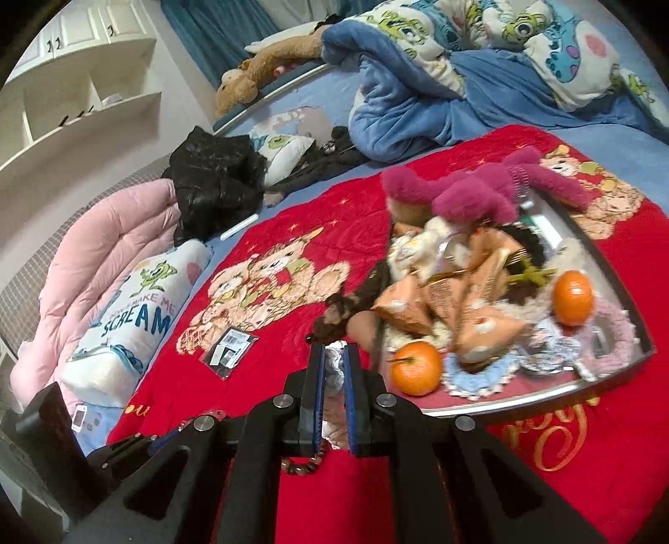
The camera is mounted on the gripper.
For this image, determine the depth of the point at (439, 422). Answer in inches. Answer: 2.9
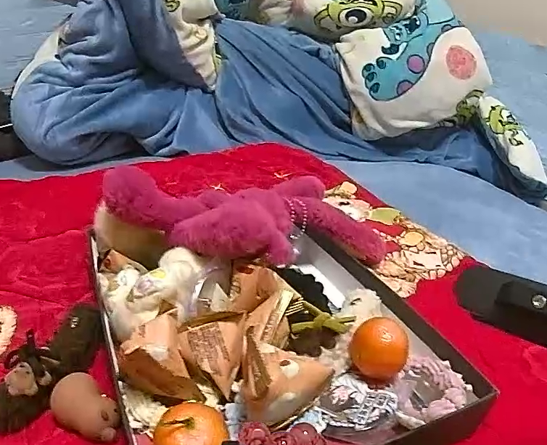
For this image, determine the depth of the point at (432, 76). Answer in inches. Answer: 35.4
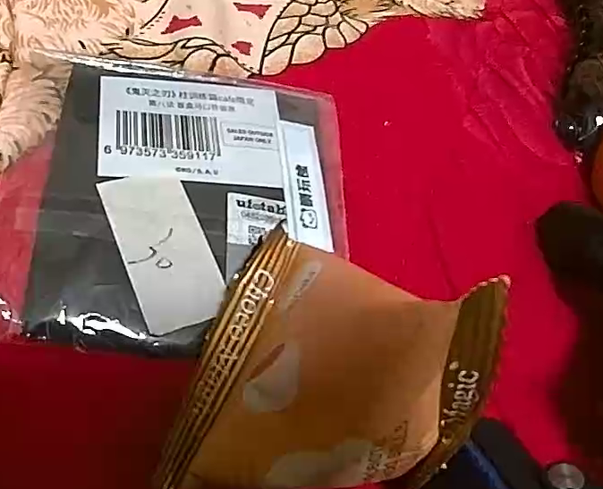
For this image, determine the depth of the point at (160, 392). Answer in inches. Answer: 3.8
